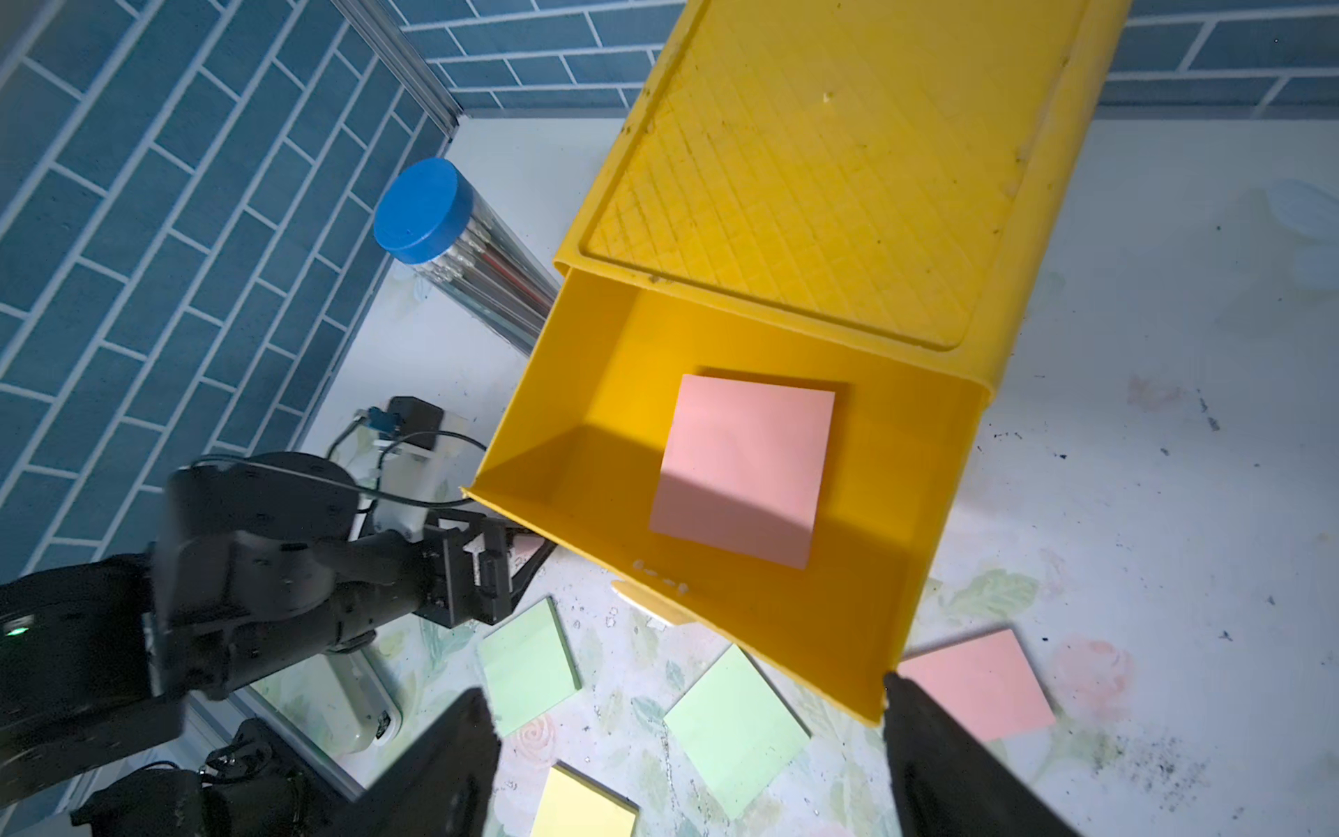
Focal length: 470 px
Ranked by vertical place in the image, with rank 1 nearest the top edge, which of the blue lid or the light green sticky note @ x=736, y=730 has the higher-numbered rank?
Answer: The light green sticky note
Would someone who claims the blue lid lies right of the image centre be mistaken?
Answer: Yes
Would cropping away the left half of the photo leave the blue lid in it?
Answer: No
